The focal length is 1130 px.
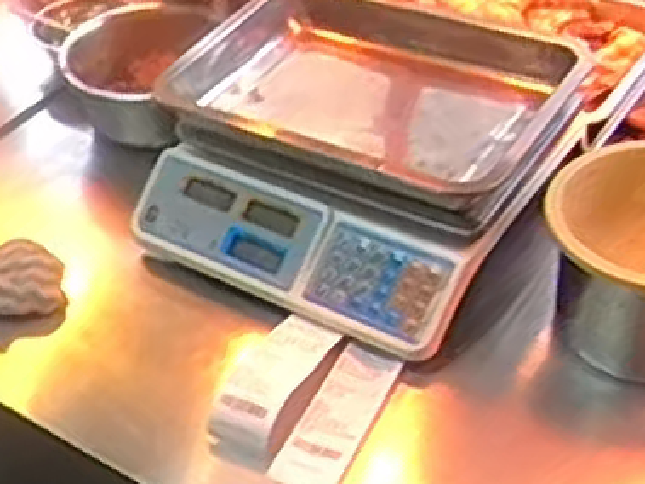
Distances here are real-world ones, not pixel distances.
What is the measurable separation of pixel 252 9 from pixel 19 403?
52.5 cm

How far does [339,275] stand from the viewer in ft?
3.368

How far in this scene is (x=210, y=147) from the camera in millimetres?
1114

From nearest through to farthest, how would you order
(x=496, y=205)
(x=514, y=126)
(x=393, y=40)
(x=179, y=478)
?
(x=179, y=478)
(x=496, y=205)
(x=514, y=126)
(x=393, y=40)

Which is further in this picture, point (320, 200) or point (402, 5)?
point (402, 5)

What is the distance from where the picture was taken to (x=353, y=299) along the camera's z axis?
1017 millimetres

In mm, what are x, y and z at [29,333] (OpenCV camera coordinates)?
(-275, 86, 1050)

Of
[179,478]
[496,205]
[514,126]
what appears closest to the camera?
[179,478]

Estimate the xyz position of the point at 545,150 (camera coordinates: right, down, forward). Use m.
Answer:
(0.221, -0.090, 1.137)

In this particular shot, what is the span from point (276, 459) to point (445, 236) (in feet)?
0.816

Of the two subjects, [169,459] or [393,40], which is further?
[393,40]

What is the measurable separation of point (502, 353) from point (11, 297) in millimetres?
475

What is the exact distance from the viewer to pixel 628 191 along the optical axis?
1.002 m

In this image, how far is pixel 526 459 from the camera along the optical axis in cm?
93.9

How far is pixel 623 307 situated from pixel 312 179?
0.303m

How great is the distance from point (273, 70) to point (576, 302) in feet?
1.554

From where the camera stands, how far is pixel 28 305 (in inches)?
41.81

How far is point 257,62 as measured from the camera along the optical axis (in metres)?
1.289

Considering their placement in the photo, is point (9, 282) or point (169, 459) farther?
point (9, 282)

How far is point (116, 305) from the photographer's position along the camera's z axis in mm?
1096

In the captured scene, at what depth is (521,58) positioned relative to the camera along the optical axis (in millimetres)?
1156

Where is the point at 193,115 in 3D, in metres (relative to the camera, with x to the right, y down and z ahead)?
(-0.123, -0.121, 1.073)

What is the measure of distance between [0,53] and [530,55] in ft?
3.688
